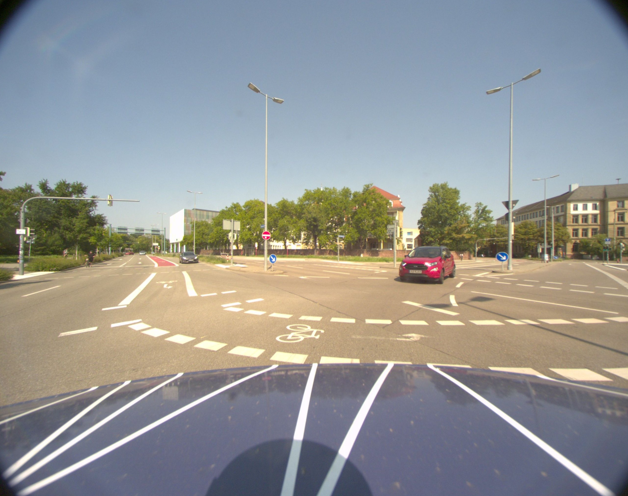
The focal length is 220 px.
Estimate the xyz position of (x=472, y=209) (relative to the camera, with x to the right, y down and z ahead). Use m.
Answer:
(44.06, -10.62, 62.01)

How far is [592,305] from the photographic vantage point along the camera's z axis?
21.0ft

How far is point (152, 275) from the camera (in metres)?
15.3

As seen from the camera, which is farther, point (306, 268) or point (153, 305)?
point (306, 268)

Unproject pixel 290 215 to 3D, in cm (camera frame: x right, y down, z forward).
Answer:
(-676, -935, 6540)

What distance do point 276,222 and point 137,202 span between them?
5509 cm

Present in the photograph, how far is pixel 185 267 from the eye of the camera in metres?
21.5

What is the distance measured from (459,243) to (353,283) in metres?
58.4

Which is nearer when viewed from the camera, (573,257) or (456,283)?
(456,283)

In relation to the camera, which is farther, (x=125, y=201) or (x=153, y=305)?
(x=125, y=201)

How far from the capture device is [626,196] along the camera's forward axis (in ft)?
223

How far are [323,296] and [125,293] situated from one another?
8024mm

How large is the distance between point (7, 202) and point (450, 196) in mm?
83646

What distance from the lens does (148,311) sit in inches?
250

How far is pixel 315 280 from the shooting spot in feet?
37.5

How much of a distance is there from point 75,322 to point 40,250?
62.9 m

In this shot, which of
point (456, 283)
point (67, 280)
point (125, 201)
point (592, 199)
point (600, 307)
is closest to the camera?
point (600, 307)

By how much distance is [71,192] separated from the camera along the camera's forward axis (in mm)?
52666

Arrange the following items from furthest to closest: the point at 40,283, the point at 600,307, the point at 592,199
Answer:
the point at 592,199
the point at 40,283
the point at 600,307

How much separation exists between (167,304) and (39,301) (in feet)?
16.2

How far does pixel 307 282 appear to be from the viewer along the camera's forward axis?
11.3 meters

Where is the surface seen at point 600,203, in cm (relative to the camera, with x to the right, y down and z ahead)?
(9199, -1427, 7156)

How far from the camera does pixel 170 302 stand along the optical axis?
24.4 ft
